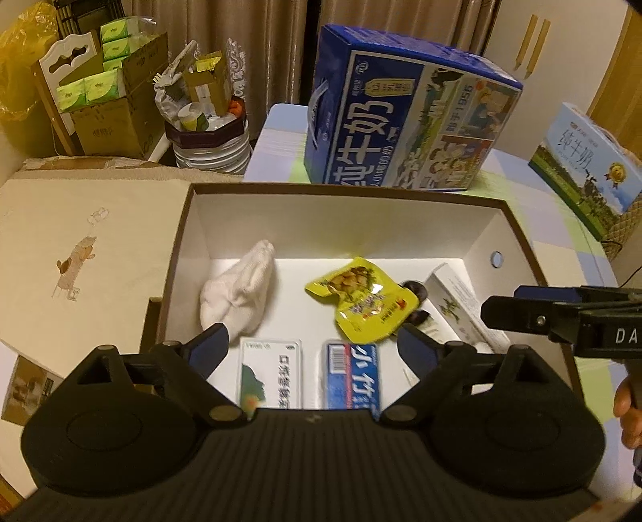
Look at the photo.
Measured in 3D, the distance from point (122, 109) to the yellow snack pouch at (359, 299) is 93 cm.
From the lens, the yellow snack pouch at (359, 299) is about 30 cm away.
From where the picture was taken, point (427, 155) is about 39 cm away.
Point (122, 109) appears at a camera distance of 72 cm.
As the crow flies, point (427, 155) to the blue milk carton at (405, 116) is 9 cm.
Point (410, 268) sits 37 cm from the camera.
